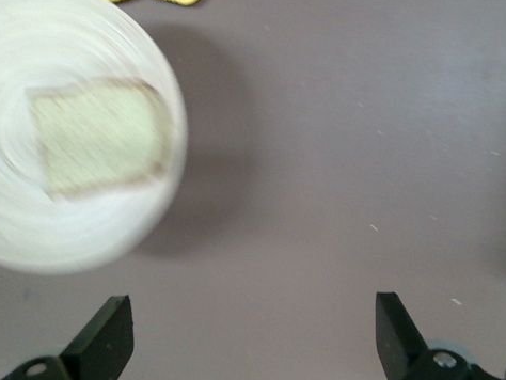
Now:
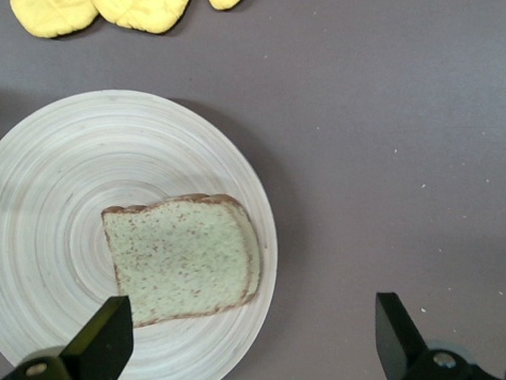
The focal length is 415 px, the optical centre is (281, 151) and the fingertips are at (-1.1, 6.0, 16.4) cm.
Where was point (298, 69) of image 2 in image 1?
[290, 39]
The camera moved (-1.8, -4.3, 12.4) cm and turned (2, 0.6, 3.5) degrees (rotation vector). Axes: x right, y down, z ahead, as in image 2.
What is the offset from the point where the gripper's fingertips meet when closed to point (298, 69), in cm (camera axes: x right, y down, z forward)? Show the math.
Same point in image 1: (290, 39)
Lens distortion: small
Without the rotation = (290, 39) rotated by (-2, -0.6, -3.5) degrees = (279, 54)
Shift in x = 279 − 298 = -19 px
Pixels from centre = 279 − 281 = -2 px
Depth = (focal length × move right − pixels from centre × move ahead) ÷ shift = (415 × (-1.8) − (-2) × 12.4) ÷ (-19) = (-747 − (-24.8)) ÷ (-19) = -722.2 ÷ (-19) = 38.0 cm
Right of the camera = (x − centre x) × depth ÷ focal length = (298 − 281) × 38.0 ÷ 415 = 1.6 cm
Down from the camera = (y − centre y) × depth ÷ focal length = (69 − 151) × 38.0 ÷ 415 = -7.5 cm
Offset = (right, down, depth) − fingertips = (1.6, -7.5, 38.0) − (-1.1, 6.0, 16.4) = (2.7, -13.5, 21.6) cm
Between the fingers? no
